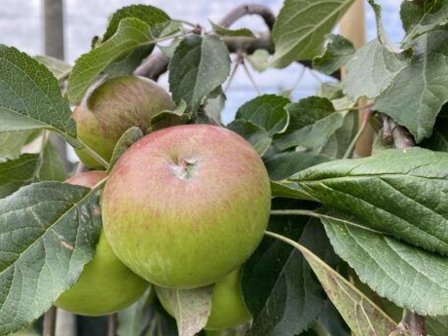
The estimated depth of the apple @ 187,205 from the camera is 0.381m.
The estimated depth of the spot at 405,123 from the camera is 0.432m.
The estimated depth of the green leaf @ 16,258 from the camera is 0.401m.
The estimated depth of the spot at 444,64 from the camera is 0.436m.
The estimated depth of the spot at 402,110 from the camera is 0.437m.
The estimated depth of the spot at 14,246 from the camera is 0.402m.
